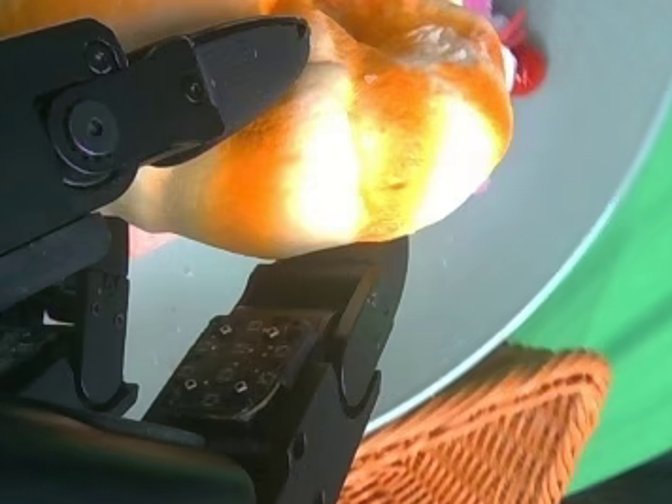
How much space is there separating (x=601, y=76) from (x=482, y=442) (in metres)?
0.198

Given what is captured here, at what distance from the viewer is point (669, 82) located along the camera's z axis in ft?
0.673

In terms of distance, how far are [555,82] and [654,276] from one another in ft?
0.778

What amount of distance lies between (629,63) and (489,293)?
2.98 inches

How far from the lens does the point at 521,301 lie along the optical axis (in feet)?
0.754

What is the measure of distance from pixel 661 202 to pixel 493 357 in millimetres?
171

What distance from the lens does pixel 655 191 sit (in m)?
0.381

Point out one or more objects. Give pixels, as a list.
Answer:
- orange-and-white roll [276,131]

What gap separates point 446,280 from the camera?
0.240 meters

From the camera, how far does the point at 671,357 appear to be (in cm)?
49.0

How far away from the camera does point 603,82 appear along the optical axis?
0.216m

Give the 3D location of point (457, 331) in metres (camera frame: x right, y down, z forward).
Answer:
(0.038, 0.025, 0.232)

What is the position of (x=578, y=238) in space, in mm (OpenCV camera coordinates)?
(72, -4, 227)

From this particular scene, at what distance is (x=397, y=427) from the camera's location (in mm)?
240

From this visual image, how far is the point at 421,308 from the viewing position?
0.238 metres
